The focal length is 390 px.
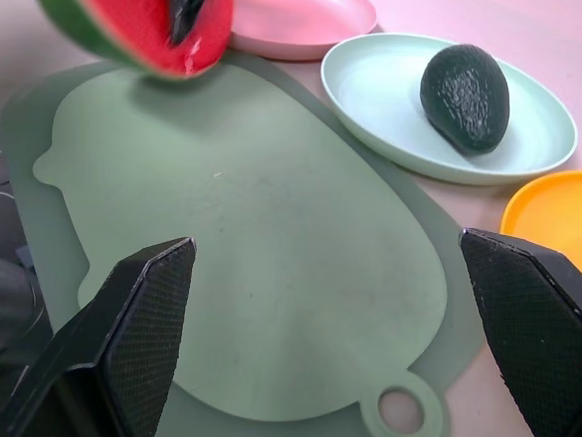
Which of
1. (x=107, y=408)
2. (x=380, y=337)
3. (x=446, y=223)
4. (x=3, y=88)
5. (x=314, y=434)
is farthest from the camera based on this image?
(x=3, y=88)

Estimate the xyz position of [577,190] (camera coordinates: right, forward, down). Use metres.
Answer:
(0.181, 0.246, -0.018)

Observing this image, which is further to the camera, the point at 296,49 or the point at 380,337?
the point at 296,49

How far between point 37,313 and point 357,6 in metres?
0.468

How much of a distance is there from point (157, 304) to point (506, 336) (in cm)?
7.0

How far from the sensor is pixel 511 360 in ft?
0.253

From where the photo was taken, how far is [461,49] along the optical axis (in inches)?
10.69

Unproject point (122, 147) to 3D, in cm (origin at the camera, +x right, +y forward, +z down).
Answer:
(-10.5, 24.5, -4.4)

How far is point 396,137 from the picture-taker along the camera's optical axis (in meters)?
0.275

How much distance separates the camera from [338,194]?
238mm

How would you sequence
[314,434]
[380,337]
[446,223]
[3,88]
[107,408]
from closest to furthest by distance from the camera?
[107,408]
[314,434]
[380,337]
[446,223]
[3,88]

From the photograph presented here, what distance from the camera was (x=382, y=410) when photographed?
6.19 inches

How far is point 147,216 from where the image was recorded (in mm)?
212

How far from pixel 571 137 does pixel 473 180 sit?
0.312ft

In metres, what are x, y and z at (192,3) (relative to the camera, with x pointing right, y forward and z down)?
(-0.062, 0.249, -0.136)

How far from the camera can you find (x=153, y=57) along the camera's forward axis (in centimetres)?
24.6

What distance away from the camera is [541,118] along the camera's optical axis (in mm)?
295

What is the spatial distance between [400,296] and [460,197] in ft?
0.290

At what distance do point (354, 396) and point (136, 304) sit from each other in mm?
121

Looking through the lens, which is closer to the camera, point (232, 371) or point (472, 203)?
point (232, 371)

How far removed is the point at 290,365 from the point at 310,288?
0.041 m

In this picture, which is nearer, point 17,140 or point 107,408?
point 107,408

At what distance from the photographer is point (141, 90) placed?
28.6 cm
